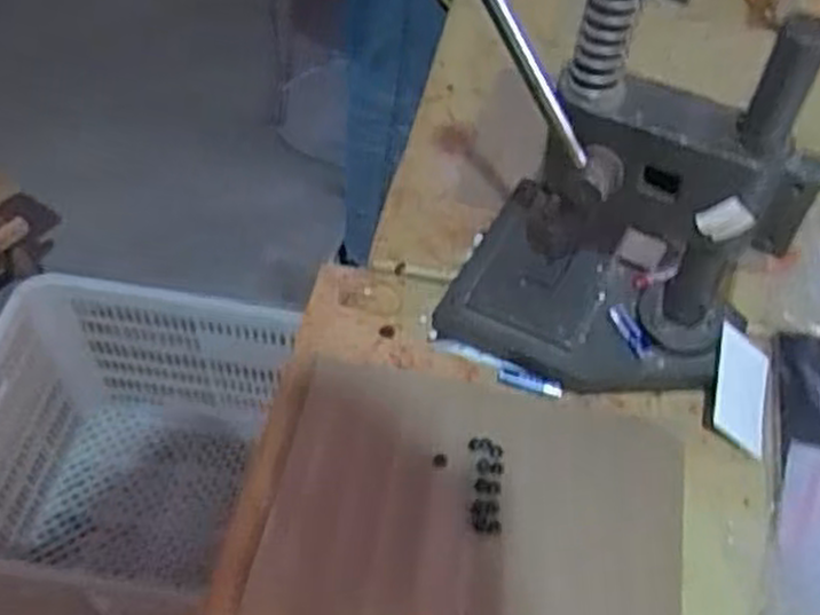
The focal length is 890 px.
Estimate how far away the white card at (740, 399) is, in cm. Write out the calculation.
Edge pixels: (724, 321), (759, 460)
Real size ~ 10.7 cm
Apparent size = sqrt((759 - 724)**2 + (460 - 321)**2) = 143 px
Distance from the camera = focal length * real size / apparent size = 890 * 10.7 / 143 = 66.6 cm
